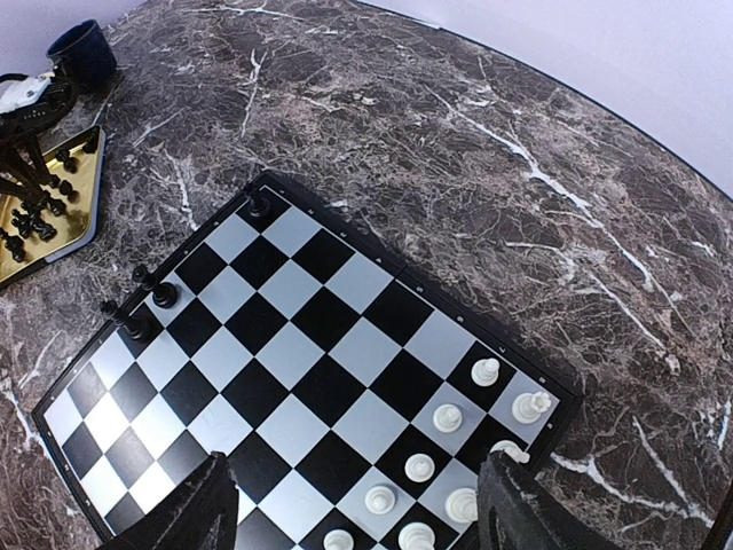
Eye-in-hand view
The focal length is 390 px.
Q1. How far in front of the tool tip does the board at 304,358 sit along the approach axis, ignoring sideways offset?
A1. 12.4cm

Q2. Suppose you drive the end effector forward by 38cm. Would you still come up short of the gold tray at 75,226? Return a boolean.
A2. false

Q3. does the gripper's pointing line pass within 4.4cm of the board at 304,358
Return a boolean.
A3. false

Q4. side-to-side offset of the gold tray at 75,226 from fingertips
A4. 28.3cm to the left

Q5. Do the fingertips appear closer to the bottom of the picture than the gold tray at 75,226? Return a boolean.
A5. true

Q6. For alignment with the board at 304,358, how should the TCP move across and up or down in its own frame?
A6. 3.2cm to the left, 5.6cm down

